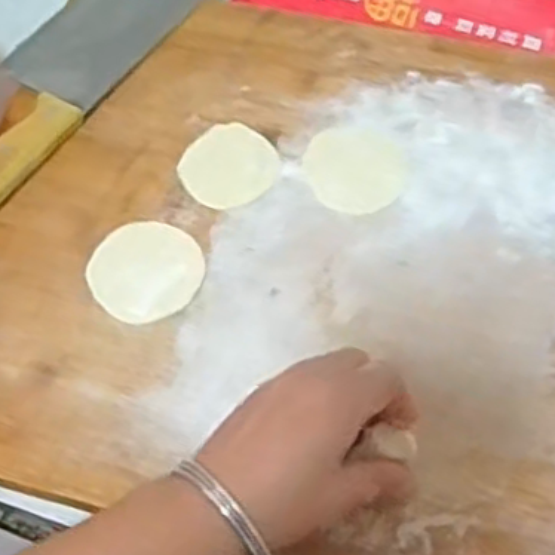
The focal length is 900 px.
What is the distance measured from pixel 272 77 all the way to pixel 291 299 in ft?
0.564

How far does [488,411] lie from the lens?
0.479m

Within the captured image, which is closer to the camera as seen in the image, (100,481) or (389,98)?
(100,481)

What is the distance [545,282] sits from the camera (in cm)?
51.6

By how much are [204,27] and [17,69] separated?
0.433 feet

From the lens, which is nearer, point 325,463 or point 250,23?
point 325,463

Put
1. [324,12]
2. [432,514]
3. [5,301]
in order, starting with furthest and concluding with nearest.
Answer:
[324,12], [5,301], [432,514]

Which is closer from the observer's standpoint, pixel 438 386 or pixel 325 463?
pixel 325 463

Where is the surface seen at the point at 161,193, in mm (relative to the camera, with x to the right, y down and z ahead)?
(-72, -52, 550)

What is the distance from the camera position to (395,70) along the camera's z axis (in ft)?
1.985

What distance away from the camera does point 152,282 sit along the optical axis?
51.0 centimetres

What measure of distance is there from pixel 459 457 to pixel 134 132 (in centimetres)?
28.0

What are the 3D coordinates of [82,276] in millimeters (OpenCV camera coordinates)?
(-114, 0, 517)

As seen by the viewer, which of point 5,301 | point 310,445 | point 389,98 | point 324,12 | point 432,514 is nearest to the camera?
point 310,445

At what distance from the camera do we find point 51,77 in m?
0.582

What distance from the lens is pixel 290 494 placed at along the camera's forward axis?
0.394m

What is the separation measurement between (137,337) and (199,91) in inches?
7.29

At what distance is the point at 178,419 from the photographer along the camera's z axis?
0.477m

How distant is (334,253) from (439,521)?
160 millimetres

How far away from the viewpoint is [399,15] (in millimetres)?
669

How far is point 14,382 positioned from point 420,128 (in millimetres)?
292

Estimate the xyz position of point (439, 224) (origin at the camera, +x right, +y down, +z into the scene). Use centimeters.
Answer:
(9.4, -3.1, 53.7)

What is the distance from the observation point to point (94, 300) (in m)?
0.510
